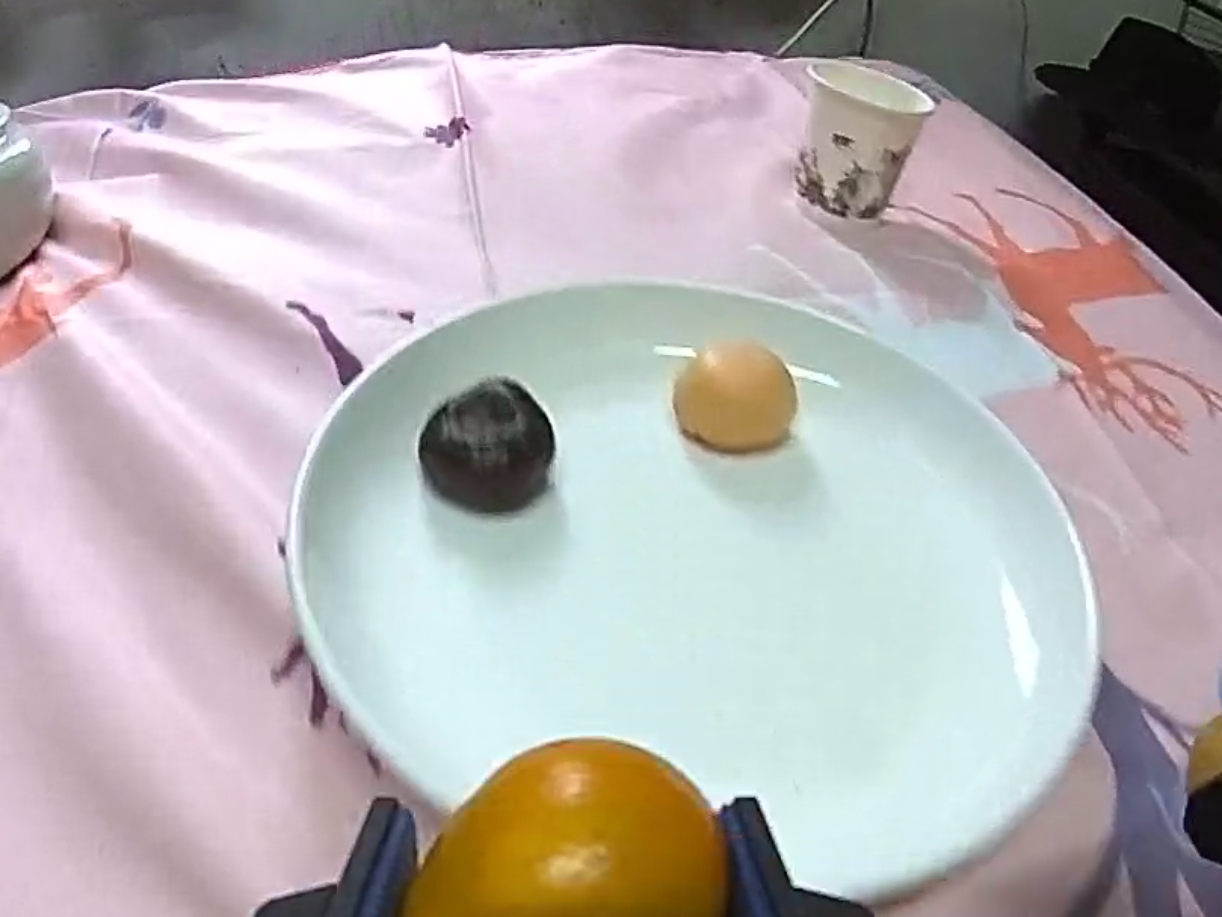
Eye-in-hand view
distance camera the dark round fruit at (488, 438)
approx. 30.0 cm
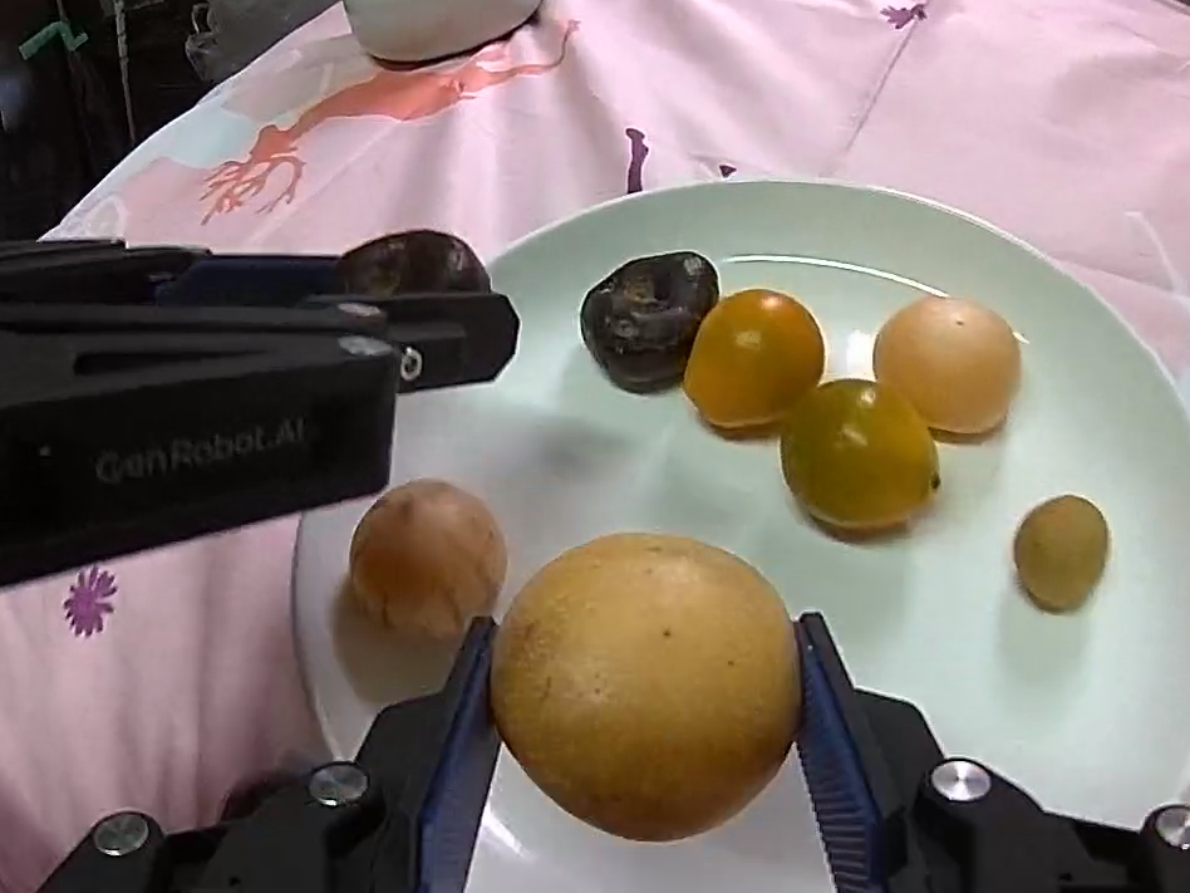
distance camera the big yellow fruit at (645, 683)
approx. 9.7 cm
